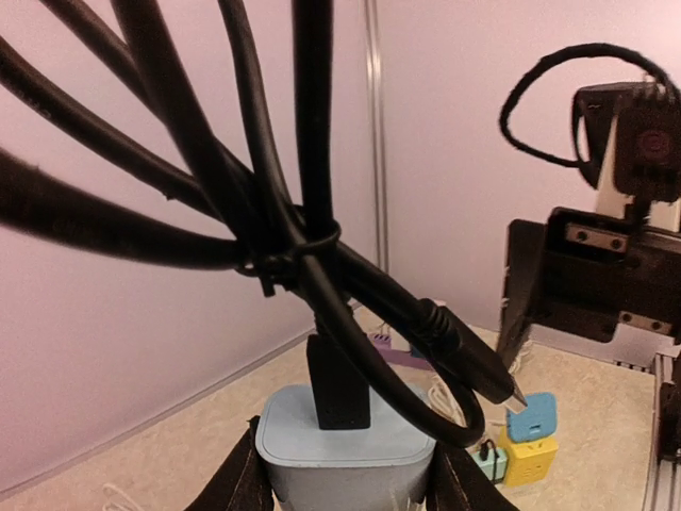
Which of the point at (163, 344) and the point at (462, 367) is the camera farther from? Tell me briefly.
The point at (163, 344), by depth.
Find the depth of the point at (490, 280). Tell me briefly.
Somewhere near 84.3cm.
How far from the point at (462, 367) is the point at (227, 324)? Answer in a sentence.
My estimate is 65.9cm.
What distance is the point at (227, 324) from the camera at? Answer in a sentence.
Its depth is about 68.3cm.
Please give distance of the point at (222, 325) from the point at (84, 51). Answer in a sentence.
I'd say 52.8cm.
